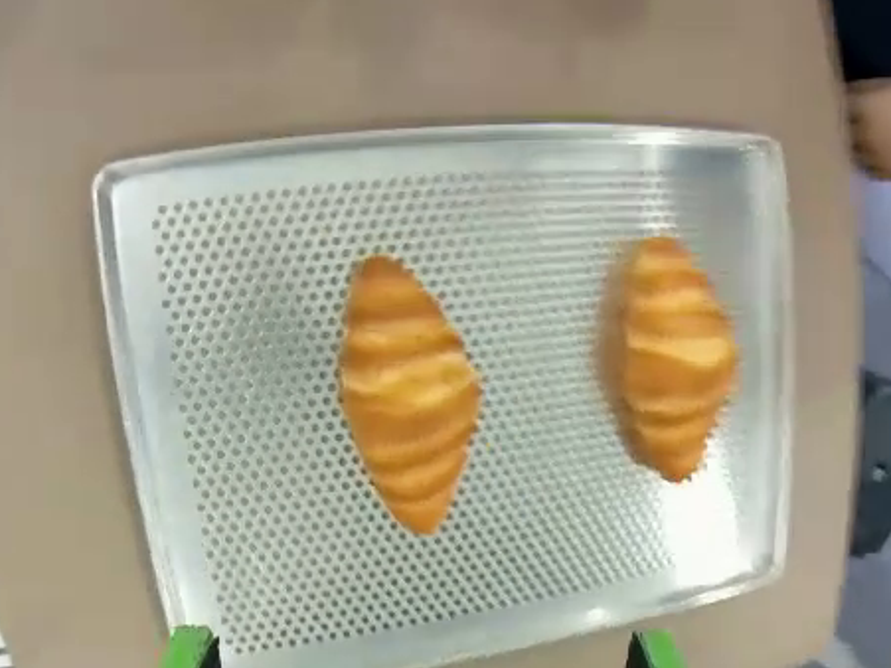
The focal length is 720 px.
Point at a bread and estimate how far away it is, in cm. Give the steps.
Location: (407, 376)
Edge pixels: (356, 269), (453, 496)
Apparent size = √((453 − 356)² + (496 − 269)²) = 247 px
Actual size ≈ 12.8 cm
Depth = focal length × actual size ÷ apparent size = 720 × 12.8 ÷ 247 = 37.3 cm
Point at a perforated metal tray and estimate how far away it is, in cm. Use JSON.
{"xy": [232, 248], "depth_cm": 35.2}
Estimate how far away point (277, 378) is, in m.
0.373
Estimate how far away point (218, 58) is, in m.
0.328
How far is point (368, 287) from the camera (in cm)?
34.6
